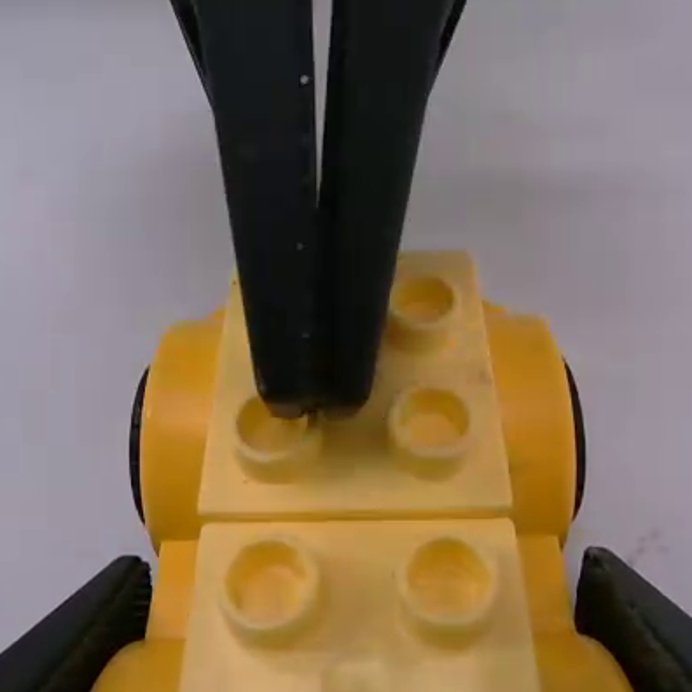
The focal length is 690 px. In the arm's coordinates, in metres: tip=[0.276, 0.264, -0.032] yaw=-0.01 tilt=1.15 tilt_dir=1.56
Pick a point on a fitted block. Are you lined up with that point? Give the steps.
Fitted block: pixel (352, 635)
Spot straight below the gripper: (361, 593)
Error right in the image ≈ -0.001 m
Error up in the image ≈ -0.015 m
Image right, in the arm's axes = (cos(yaw), sin(yaw)) = (cos(-0.01), sin(-0.01)) = (1.000, -0.010)
Image up, in the arm's axes = (-sin(yaw), cos(yaw)) = (0.010, 1.000)
Move = error right · image right + error up · image up = -0.001 · (1.000, -0.010) + (-0.015) · (0.010, 1.000) = (-0.001, -0.015) m
Target = tip + move = (0.276, 0.264) + (-0.001, -0.015) = (0.275, 0.249) m
Distance to move = √((-0.001)² + (-0.015)²) = 0.015 m
Lined up (within 0.02 m)? 0.015 < 0.02, so yes
